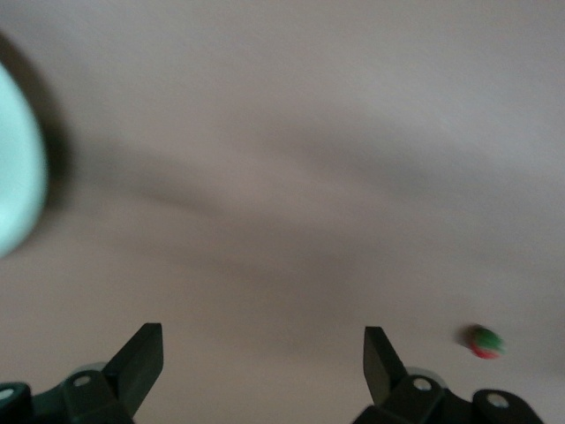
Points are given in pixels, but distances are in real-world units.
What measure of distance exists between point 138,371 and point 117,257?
0.648 ft

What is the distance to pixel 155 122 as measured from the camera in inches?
10.23

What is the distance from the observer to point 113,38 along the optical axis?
23.5 cm

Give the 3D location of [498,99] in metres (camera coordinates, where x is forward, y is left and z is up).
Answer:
(0.283, -0.178, 0.097)

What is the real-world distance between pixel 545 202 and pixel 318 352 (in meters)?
0.272

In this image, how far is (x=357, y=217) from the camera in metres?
0.311

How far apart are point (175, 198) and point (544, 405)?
0.541 metres

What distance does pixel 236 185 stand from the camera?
0.939ft

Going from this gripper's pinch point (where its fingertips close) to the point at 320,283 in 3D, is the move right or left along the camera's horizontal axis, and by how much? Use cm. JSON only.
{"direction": "right", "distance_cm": 4.5}

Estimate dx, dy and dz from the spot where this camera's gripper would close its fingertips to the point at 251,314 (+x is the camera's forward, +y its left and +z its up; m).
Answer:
(0.175, 0.024, -0.036)

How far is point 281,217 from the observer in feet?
0.992

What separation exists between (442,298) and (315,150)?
21.5cm

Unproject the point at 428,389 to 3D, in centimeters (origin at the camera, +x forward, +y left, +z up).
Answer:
(10.1, -4.3, -5.2)

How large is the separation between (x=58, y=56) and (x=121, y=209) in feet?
0.387

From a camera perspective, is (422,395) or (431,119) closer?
(422,395)

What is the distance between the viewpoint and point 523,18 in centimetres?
26.1

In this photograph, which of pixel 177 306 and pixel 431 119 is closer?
pixel 431 119

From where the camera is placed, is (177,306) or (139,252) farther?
(177,306)

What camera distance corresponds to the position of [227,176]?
282 millimetres

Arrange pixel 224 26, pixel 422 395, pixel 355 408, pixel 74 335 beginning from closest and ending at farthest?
pixel 422 395 → pixel 224 26 → pixel 74 335 → pixel 355 408

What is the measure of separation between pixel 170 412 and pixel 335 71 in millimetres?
386

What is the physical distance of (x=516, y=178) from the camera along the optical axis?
0.314 m

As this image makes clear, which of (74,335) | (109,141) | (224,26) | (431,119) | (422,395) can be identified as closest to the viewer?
(422,395)

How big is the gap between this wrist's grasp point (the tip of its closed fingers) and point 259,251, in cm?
15.2

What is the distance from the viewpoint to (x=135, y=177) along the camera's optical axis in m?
0.274

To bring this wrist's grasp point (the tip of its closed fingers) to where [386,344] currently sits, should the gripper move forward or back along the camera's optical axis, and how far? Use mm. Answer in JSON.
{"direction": "back", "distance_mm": 33}

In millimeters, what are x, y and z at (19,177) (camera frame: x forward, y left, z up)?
(252, 197, 28)
